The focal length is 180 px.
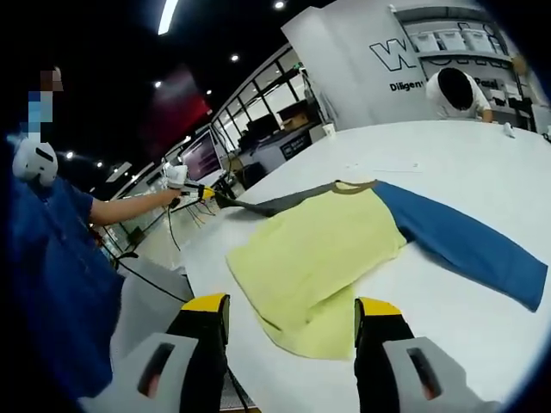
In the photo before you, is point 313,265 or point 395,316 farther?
point 313,265

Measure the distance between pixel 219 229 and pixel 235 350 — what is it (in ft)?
1.562

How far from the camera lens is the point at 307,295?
0.254m

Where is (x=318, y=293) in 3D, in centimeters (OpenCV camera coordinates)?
(5.1, 11.4, 24.2)

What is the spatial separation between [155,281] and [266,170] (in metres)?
2.516

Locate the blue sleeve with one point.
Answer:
[461, 245]

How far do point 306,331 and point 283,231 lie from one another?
10.11 inches

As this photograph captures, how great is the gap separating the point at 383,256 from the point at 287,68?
4.089m

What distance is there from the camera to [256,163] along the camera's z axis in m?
2.683

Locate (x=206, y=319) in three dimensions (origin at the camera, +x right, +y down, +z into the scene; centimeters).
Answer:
(-3.9, 5.2, 7.3)

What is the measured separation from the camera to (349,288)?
233 millimetres

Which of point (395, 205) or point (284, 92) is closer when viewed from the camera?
point (395, 205)

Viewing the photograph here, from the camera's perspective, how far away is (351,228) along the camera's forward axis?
13.03 inches

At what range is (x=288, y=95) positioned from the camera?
3.328 meters

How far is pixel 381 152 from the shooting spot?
0.550 m

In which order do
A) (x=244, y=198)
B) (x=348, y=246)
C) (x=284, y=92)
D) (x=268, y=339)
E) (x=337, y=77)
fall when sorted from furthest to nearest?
(x=284, y=92), (x=337, y=77), (x=244, y=198), (x=348, y=246), (x=268, y=339)

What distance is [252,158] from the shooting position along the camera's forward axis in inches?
106.67

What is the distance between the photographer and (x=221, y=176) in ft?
2.827
